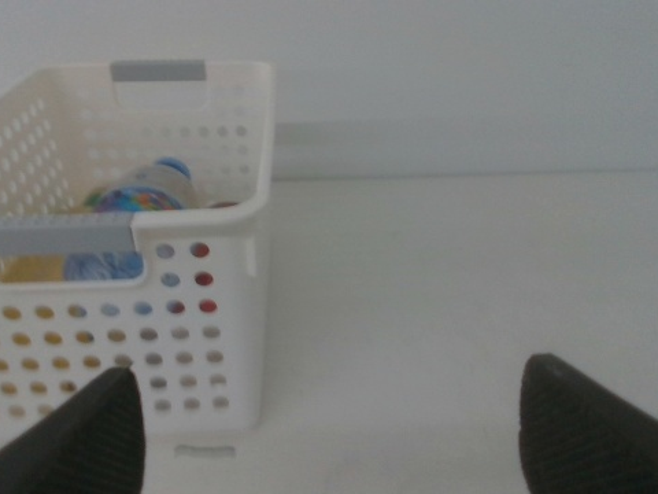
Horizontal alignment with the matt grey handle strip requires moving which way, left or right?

Left

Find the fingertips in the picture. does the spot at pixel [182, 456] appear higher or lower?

Lower

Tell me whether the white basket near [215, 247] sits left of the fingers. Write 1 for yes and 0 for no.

1

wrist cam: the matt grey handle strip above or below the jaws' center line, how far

Up 2 centimetres

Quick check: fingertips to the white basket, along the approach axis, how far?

15 centimetres

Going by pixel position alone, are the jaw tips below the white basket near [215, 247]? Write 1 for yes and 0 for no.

1

